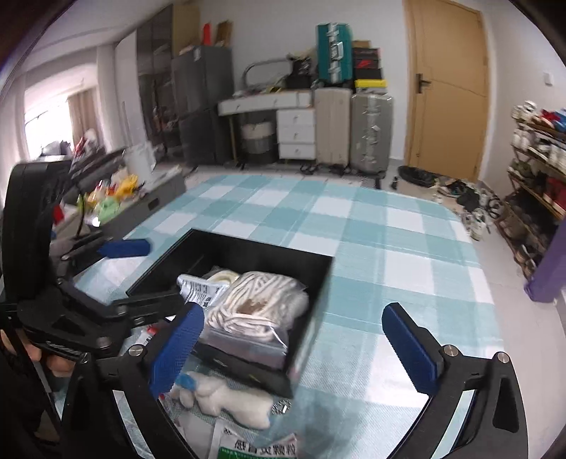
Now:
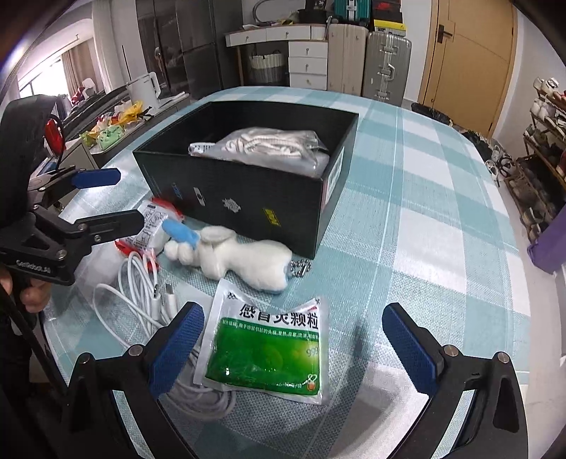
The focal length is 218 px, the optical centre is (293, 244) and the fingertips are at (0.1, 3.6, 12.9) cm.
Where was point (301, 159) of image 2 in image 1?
[273, 341]
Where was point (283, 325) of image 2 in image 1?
[267, 455]
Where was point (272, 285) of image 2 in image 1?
[258, 426]
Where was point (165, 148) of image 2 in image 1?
[154, 287]
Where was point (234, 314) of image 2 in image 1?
[230, 446]
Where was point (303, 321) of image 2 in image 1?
[283, 451]
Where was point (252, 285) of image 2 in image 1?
[243, 424]
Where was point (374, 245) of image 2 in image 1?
[347, 381]
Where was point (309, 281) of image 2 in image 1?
[289, 417]
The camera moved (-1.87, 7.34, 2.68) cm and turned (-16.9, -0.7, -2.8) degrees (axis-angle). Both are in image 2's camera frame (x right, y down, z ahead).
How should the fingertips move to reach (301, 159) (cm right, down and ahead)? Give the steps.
Same point in image 1: (273, 341)
Lens distortion: too large to triangulate
Estimated depth ~ 12.2 cm
Right of the camera ~ 0.4 cm
Down from the camera ~ -5.1 cm
Offset = (right, down, depth) - fingertips = (0.4, -5.1, 12.2) - (0.1, 3.6, 12.9) = (0.3, -8.7, -0.7) cm
Would the fingertips close on that exact spot? no
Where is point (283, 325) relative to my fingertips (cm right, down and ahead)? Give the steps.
Same point in image 1: (267, 455)
Lens distortion: too large to triangulate
Estimated depth ~ 11.7 cm
Right of the camera ~ -0.6 cm
Down from the camera ~ 4.5 cm
Offset = (right, down, depth) - fingertips = (-0.6, 4.5, 11.7) - (0.1, 3.6, 12.9) = (-0.7, 0.9, -1.2) cm
Would the fingertips close on that exact spot? yes
